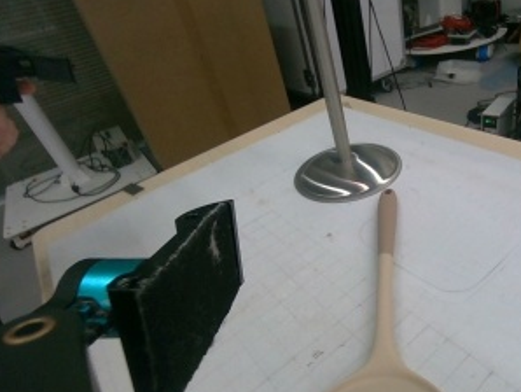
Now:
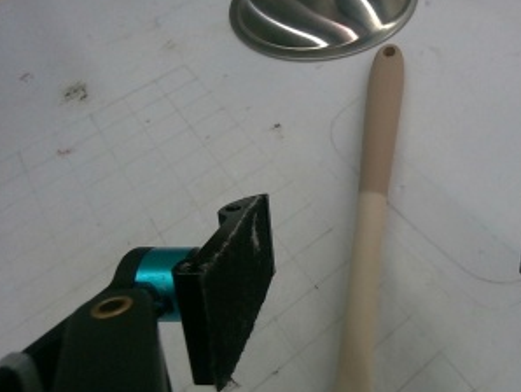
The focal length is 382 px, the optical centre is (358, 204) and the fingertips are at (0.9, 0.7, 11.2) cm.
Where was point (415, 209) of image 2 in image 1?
[409, 264]
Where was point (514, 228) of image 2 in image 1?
[463, 267]
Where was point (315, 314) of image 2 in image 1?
[361, 316]
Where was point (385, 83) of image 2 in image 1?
[387, 206]
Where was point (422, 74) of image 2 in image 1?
[407, 201]
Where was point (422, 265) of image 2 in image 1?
[415, 288]
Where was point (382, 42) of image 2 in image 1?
[383, 189]
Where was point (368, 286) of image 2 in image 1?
[387, 299]
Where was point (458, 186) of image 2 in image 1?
[431, 251]
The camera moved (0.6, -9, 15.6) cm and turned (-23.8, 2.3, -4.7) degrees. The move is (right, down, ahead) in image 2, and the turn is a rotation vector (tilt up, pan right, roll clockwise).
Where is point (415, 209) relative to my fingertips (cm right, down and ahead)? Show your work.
Match in image 1: (409, 264)
Lens distortion: small
Without the rotation = (409, 264) rotated by (23.8, -2.3, 4.7) degrees = (396, 106)
Disparity in y = 106 - 209 = -103 px
Pixels from centre = 106 - 204 = -98 px
Depth = (focal length * move down - pixels from centre * move ahead) / disparity = (382 * (-9) - (-98) * 15.6) / (-103) = (-3438 - (-1528.8)) / (-103) = -1909.2 / (-103) = 18.5 cm
Right of the camera = (x - centre x) * depth / focal length = (415 - 358) * 18.5 / 382 = 2.8 cm
Down from the camera = (y - centre y) * depth / focal length = (209 - 204) * 18.5 / 382 = 0.2 cm
Offset = (right, down, depth) - fingertips = (2.8, 0.2, 18.5) - (0.9, 0.7, 11.2) = (1.9, -0.5, 7.3) cm
Between the fingers? no
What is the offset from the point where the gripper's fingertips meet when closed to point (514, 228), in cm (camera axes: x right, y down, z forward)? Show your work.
Match in image 1: (463, 267)
Lens distortion: small
Without the rotation = (463, 267) rotated by (23.8, -2.3, 4.7) degrees = (449, 114)
Disparity in y = 114 - 228 = -114 px
Pixels from centre = 114 - 204 = -90 px
Depth = (focal length * move down - pixels from centre * move ahead) / disparity = (382 * (-9) - (-90) * 15.6) / (-114) = (-3438 - (-1404)) / (-114) = -2034 / (-114) = 17.8 cm
Right of the camera = (x - centre x) * depth / focal length = (514 - 358) * 17.8 / 382 = 7.3 cm
Down from the camera = (y - centre y) * depth / focal length = (228 - 204) * 17.8 / 382 = 1.1 cm
Offset = (right, down, depth) - fingertips = (7.3, 1.1, 17.8) - (0.9, 0.7, 11.2) = (6.4, 0.4, 6.6) cm
Between the fingers? no
